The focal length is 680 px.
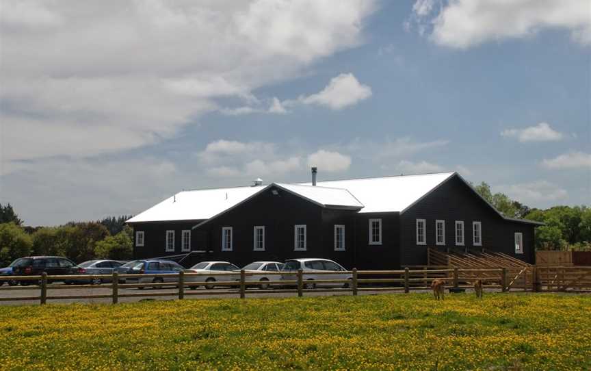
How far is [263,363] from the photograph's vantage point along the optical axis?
460 inches

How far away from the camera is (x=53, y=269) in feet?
128

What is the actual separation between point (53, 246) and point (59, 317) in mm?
58550

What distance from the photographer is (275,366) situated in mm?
11492

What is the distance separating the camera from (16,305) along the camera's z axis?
2198 cm

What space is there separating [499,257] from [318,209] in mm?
13080

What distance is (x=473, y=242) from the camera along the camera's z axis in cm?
4344

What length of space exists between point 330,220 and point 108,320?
71.2 feet

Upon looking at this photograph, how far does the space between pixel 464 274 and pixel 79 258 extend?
166 feet

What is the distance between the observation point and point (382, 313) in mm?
18375

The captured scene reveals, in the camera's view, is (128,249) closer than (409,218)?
No

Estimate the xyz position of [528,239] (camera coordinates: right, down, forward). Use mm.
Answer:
(16405, 3782, 48031)

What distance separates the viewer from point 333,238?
38.2m

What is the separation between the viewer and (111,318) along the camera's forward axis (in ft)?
58.7

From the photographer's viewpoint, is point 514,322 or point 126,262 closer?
point 514,322

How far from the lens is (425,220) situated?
131ft

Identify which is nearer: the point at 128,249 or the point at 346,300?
the point at 346,300

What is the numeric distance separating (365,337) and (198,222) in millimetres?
33455

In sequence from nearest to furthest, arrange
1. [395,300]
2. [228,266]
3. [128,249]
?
1. [395,300]
2. [228,266]
3. [128,249]

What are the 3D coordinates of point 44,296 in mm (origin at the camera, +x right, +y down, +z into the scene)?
(-8046, 3536, 21828)

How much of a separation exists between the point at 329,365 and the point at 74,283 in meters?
29.8

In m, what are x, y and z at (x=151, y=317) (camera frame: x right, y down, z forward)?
(-3.80, 3.48, 18.02)

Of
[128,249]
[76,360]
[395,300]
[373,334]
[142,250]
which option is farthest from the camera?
[128,249]
